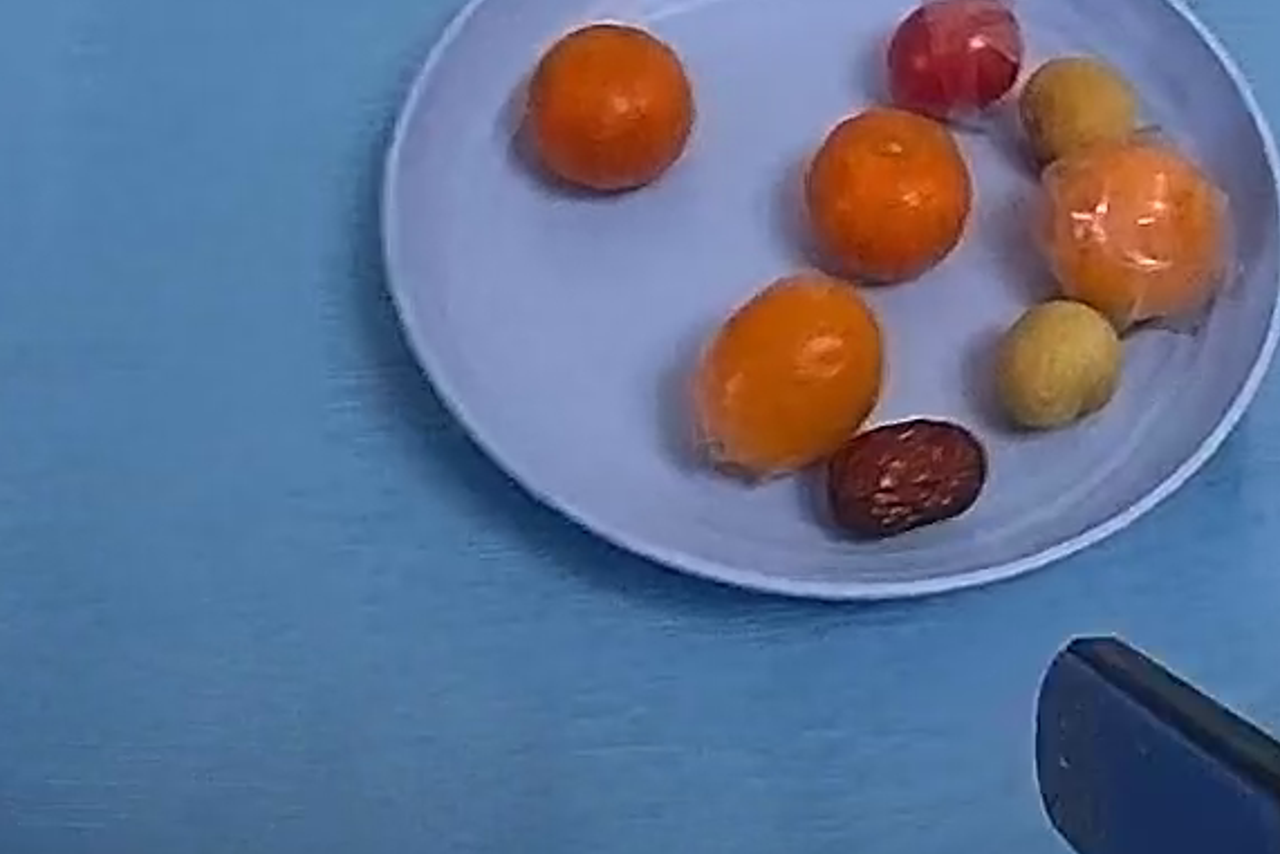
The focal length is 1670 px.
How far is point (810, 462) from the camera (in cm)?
33.5
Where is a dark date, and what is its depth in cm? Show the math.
Location: (902, 476)
Opposite edges: (823, 498), (986, 457)
Size in the image = √((986 − 823)² + (498 − 457)²) = 168 px
True size ≈ 3.5 cm
Distance = focal length × true size ÷ size in the image = 1670 × 3.5 ÷ 168 = 34.8 cm
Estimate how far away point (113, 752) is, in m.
0.32
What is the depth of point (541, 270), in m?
0.38
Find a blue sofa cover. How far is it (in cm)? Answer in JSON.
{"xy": [198, 3], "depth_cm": 44.3}
